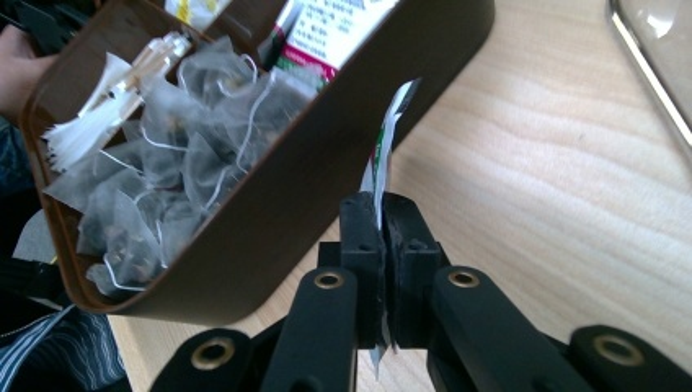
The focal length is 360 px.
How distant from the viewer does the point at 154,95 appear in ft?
0.603

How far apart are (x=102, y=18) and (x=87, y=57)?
0.033 meters

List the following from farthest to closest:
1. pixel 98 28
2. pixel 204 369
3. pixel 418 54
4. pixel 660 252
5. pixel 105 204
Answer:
1. pixel 98 28
2. pixel 105 204
3. pixel 418 54
4. pixel 660 252
5. pixel 204 369

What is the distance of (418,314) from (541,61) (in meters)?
0.150

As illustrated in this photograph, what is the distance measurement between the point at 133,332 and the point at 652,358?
0.240 metres

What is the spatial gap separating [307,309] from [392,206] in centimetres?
4.5

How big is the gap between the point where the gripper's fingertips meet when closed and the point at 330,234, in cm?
7.1

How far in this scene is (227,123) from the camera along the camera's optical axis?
0.161 meters

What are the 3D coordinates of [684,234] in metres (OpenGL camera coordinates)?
(0.116, -0.013, -0.121)

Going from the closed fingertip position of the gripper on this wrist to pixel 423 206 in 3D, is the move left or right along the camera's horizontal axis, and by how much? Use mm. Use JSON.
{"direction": "right", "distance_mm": 27}

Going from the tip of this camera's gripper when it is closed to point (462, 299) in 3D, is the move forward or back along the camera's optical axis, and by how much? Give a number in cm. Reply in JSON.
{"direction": "back", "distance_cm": 4.8}

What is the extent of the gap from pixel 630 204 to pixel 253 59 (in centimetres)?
17.9

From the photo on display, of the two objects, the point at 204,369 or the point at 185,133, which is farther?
the point at 185,133

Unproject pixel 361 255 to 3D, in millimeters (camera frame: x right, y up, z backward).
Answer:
(3, -13, -77)

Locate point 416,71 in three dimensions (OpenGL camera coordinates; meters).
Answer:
(0.032, 0.056, -0.159)

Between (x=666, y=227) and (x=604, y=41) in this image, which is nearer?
(x=666, y=227)

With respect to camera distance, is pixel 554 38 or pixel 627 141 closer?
pixel 627 141

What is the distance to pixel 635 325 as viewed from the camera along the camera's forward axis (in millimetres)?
117

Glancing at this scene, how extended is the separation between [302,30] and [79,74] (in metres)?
0.218

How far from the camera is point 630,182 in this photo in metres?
0.133

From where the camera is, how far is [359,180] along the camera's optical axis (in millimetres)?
177

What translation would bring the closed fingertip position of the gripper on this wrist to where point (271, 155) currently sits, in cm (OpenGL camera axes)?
(-3.6, 2.1, -1.8)

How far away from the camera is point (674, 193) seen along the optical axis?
126 millimetres

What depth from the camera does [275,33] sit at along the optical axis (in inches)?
7.13

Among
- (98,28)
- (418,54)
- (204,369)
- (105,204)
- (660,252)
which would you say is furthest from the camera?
(98,28)

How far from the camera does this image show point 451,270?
0.073 metres

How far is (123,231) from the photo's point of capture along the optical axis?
6.57 inches
